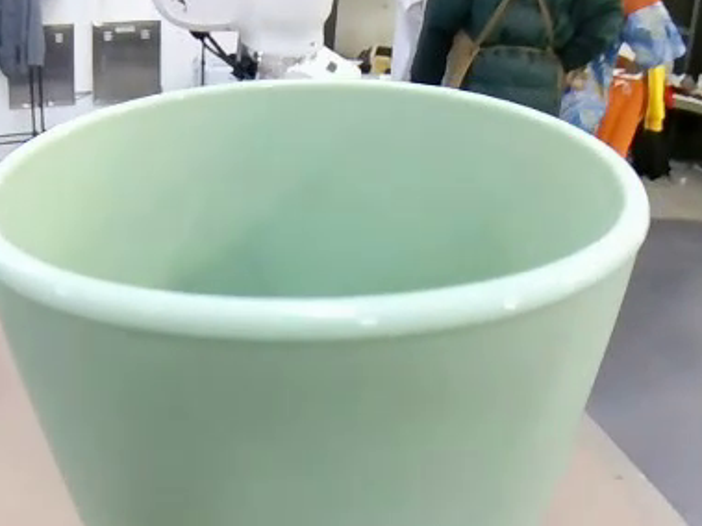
Q: How far away from the viewer does the spot at pixel (52,510) sit? [cm]
A: around 40 centimeters
Q: Which is at a greater distance from the camera, the spot at pixel (671,319) or the spot at pixel (665,404)?
A: the spot at pixel (671,319)
Q: From the camera, how far is the spot at pixel (678,67)? [cm]
A: around 490 centimeters
Q: Range to the spot at pixel (678,360)? [cm]
A: around 239 centimeters
Q: Length of the straight line joining the spot at pixel (665,404) and the spot at pixel (412,2)? [cm]
A: around 157 centimeters
